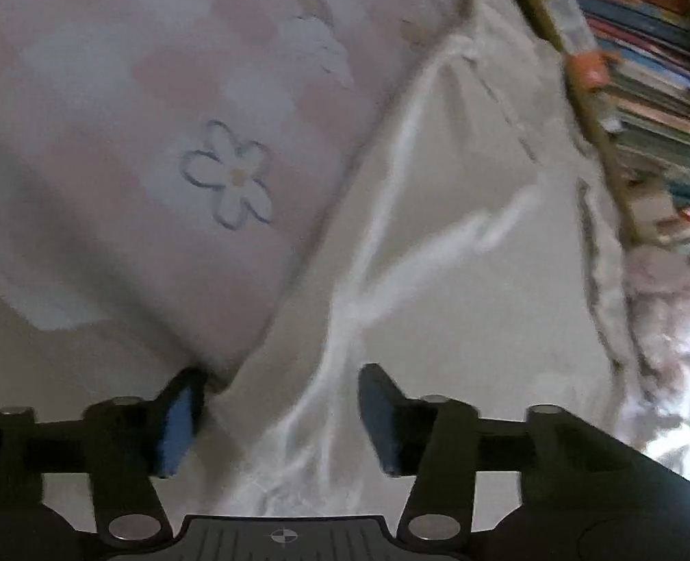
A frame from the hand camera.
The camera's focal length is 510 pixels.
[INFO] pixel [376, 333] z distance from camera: 8.3 inches
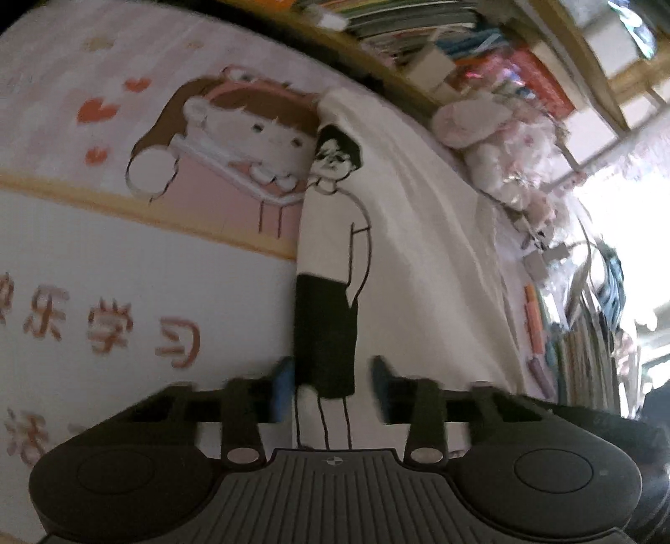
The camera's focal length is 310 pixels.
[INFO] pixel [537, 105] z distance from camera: 16.9 inches
